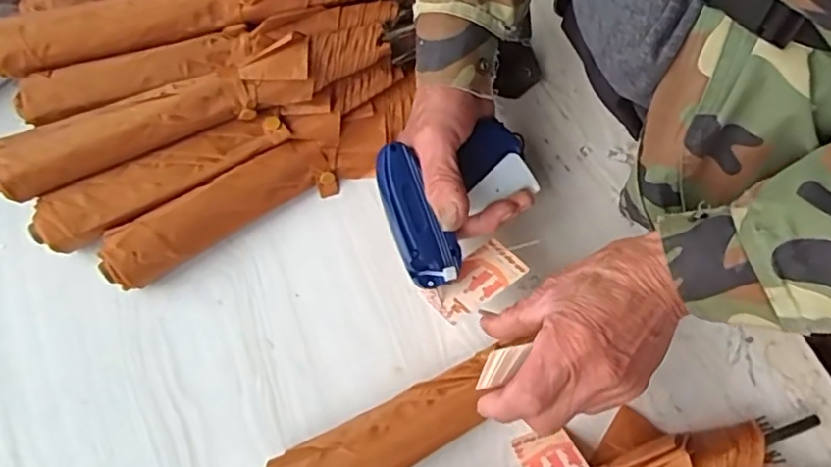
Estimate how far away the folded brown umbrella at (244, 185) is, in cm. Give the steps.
Endpoints: (104, 276), (413, 93)
Actual size ≈ 29.0 cm
Apparent size = √((413 - 104)² + (276 - 93)²) = 359 px
Focal length ≈ 610 px
Distance = focal length × actual size / apparent size = 610 × 29.0 / 359 = 49.3 cm
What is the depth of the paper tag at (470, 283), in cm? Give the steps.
Endpoints: (436, 311), (514, 252)
Actual size ≈ 7.1 cm
Apparent size = √((514 - 436)² + (311 - 252)²) = 98 px
Distance = focal length × actual size / apparent size = 610 × 7.1 / 98 = 44.2 cm
